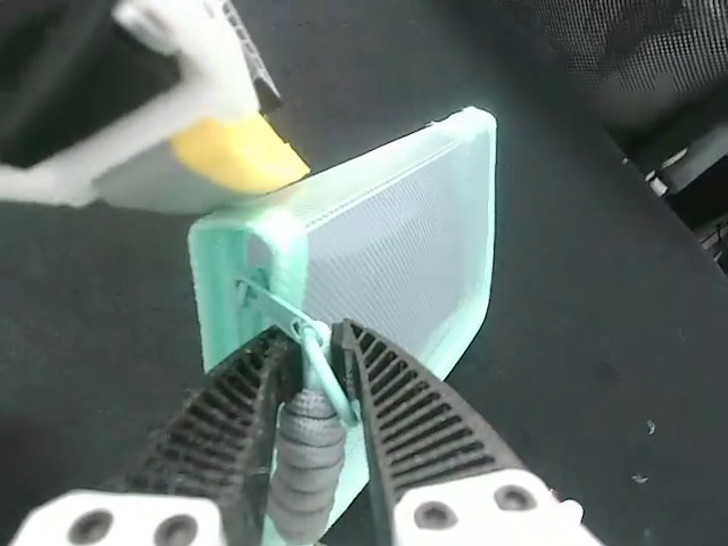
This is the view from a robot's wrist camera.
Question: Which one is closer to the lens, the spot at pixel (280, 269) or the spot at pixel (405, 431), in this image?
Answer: spot at pixel (405, 431)

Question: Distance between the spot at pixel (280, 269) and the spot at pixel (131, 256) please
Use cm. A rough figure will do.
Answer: 18

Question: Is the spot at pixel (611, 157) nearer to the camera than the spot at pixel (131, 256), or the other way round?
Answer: spot at pixel (131, 256)

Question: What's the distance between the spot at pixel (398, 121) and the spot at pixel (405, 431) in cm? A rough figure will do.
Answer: 32

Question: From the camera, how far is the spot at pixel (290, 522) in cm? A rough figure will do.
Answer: 12

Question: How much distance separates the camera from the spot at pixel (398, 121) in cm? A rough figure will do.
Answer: 38

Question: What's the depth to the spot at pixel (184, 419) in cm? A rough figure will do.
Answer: 9

